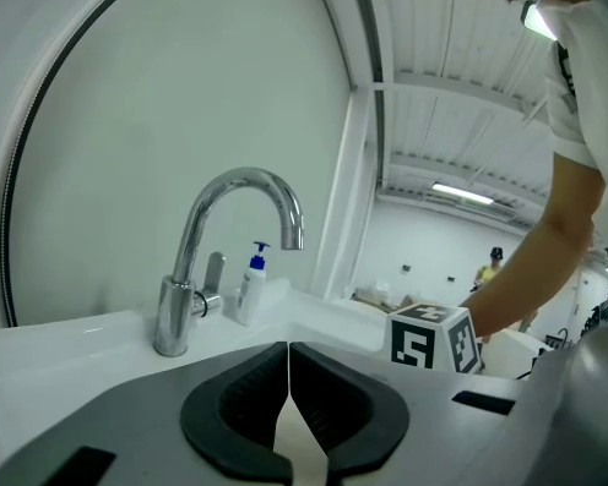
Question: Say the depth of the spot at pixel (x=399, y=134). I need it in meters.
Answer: The depth is 2.41 meters.

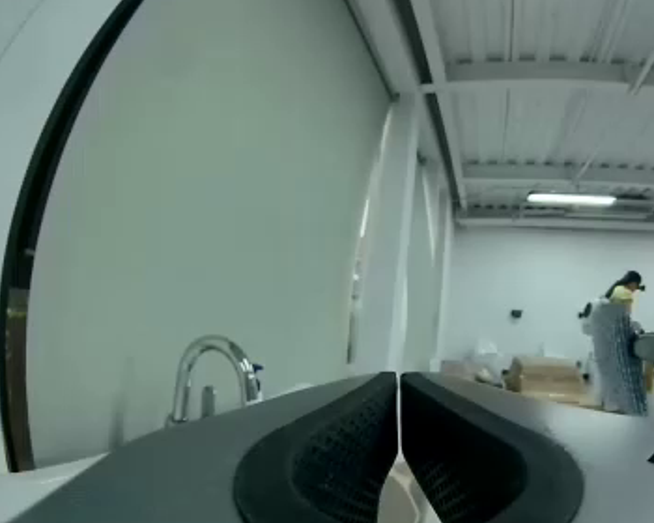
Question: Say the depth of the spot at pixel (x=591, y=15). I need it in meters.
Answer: The depth is 0.87 meters.

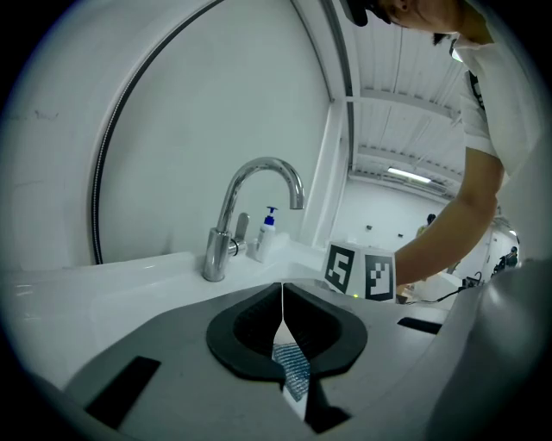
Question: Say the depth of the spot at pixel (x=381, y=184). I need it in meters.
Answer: The depth is 3.34 meters.

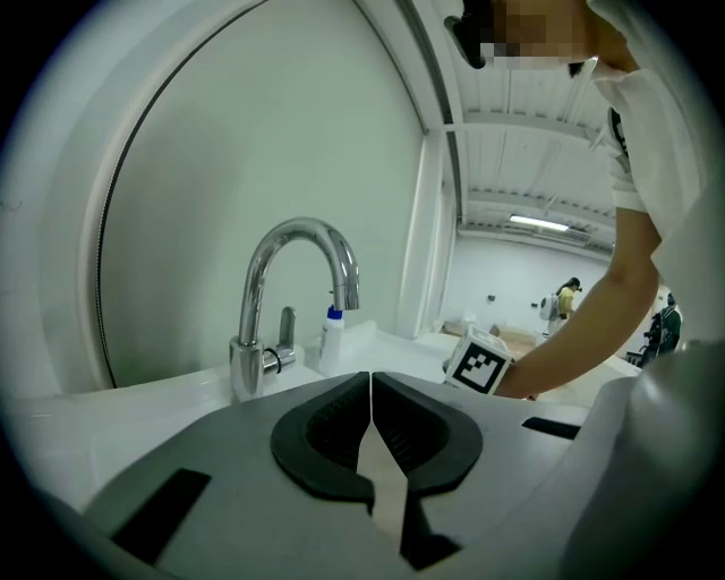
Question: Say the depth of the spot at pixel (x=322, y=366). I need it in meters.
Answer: The depth is 0.33 meters.

